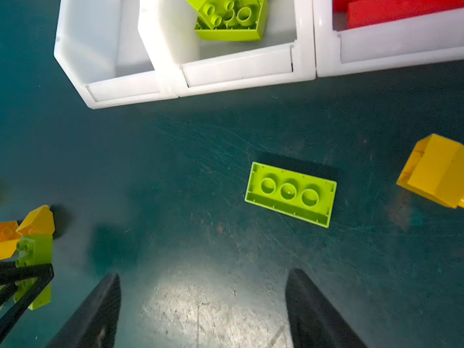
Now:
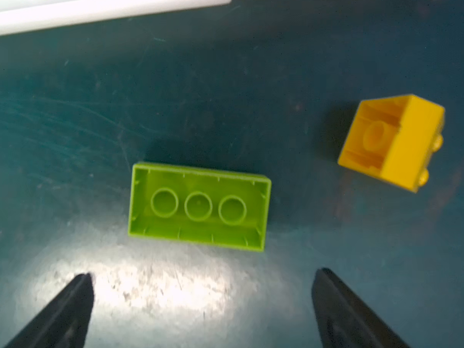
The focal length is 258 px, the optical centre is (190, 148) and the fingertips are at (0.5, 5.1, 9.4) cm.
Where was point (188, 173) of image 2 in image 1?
[283, 171]
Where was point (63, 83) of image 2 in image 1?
[221, 118]
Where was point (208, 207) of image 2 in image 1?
[294, 194]
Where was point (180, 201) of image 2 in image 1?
[276, 187]
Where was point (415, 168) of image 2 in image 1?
[436, 183]
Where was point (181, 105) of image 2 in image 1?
[285, 134]
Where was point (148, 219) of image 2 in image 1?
[257, 194]
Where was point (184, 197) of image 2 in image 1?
[279, 185]
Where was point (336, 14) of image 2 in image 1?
[397, 84]
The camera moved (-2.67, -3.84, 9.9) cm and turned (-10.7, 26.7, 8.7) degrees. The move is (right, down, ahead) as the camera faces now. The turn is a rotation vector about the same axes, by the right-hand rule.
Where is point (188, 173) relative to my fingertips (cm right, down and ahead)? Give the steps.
In image 1: (283, 171)
Lens distortion: small
With the camera's turn undone = (283, 171) rotated by (10.7, -26.7, -8.7) degrees = (158, 117)
Shift in y = 117 - 173 = -56 px
Pixels from centre = 117 - 148 = -31 px
Depth = (focal length * move down - pixels from centre * move ahead) / shift = (258 * (-3.84) - (-31) * 9.9) / (-56) = (-990.72 - (-306.9)) / (-56) = -683.82 / (-56) = 12.2 cm
Right of the camera = (x - centre x) * depth / focal length = (188 - 190) * 12.2 / 258 = -0.1 cm
Down from the camera = (y - centre y) * depth / focal length = (173 - 148) * 12.2 / 258 = 1.2 cm
From the fingertips = (right, down, depth) - fingertips = (-0.1, 1.2, 12.2) - (0.5, 5.1, 9.4) = (-0.6, -3.9, 2.8) cm
Would closing now pinch that exact spot? no
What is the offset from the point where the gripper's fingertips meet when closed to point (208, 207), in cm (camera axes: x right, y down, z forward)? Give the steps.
In image 1: (294, 194)
Lens distortion: small
With the camera's turn undone = (294, 194) rotated by (10.7, -26.7, -8.7) degrees = (170, 137)
Shift in y = 137 - 207 = -70 px
Pixels from centre = 137 - 148 = -11 px
Depth = (focal length * move down - pixels from centre * move ahead) / shift = (258 * (-3.84) - (-11) * 9.9) / (-70) = (-990.72 - (-108.9)) / (-70) = -881.82 / (-70) = 12.6 cm
Right of the camera: about 0.9 cm
Down from the camera: about 2.7 cm
From the fingertips = (right, down, depth) - fingertips = (0.9, 2.7, 12.6) - (0.5, 5.1, 9.4) = (0.4, -2.4, 3.2) cm
Would closing now pinch that exact spot? no
